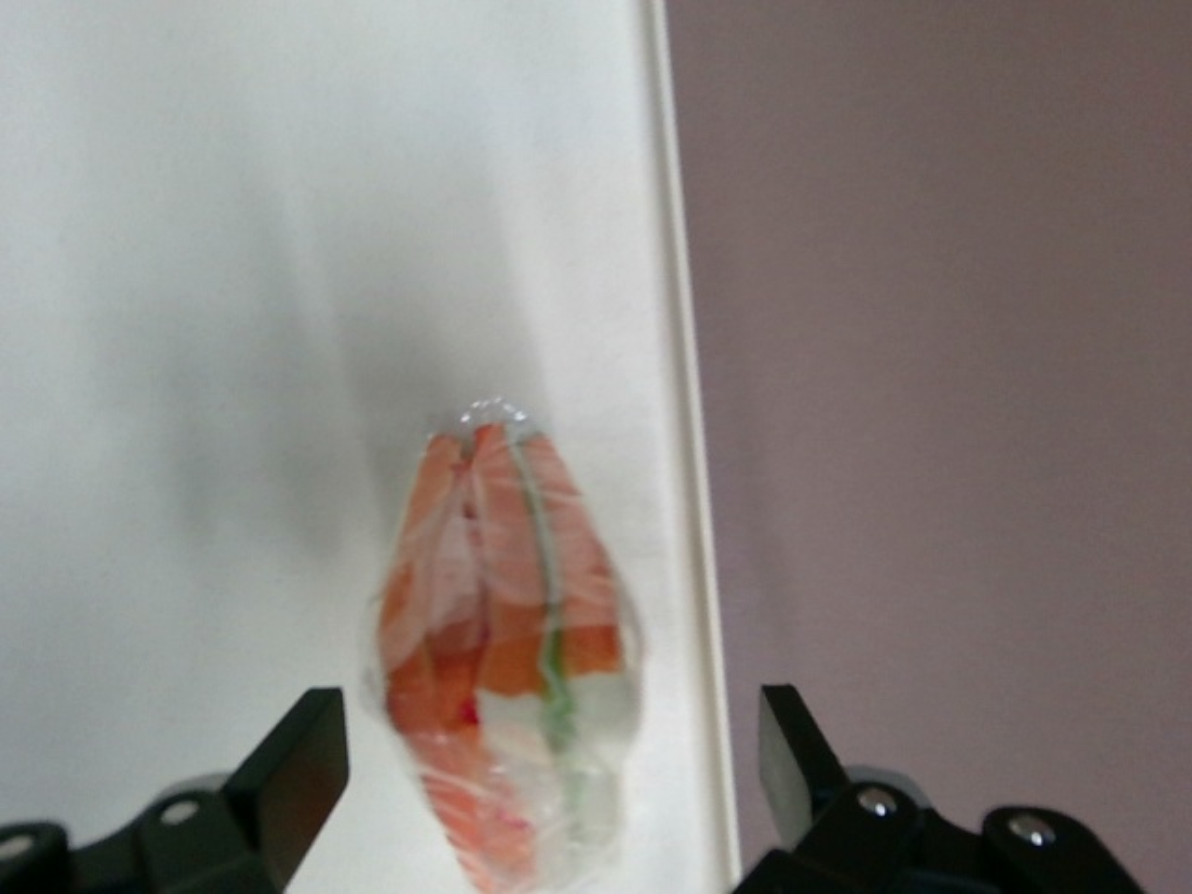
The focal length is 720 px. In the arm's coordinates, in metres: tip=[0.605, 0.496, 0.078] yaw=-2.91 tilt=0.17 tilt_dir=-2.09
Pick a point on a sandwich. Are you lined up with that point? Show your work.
Sandwich: at (500, 652)
Where the gripper would land: (559, 694)
Error right in the picture ≈ -0.012 m
Error up in the picture ≈ 0.010 m
Picture right, in the arm's axes = (cos(yaw), sin(yaw)) = (cos(-2.91), sin(-2.91)) = (-0.973, -0.230)
Picture up, in the arm's axes = (-sin(yaw), cos(yaw)) = (0.230, -0.973)
Move = error right × picture right + error up × picture up = -0.012 × (-0.973, -0.230) + 0.010 × (0.230, -0.973) = (0.014, -0.007) m
New position = tip + move = (0.605, 0.496) + (0.014, -0.007) = (0.619, 0.489) m
Length of the move = √(0.014² + (-0.007)²) = 0.016 m
Lined up (within 0.02 m)? 0.016 < 0.02, so yes
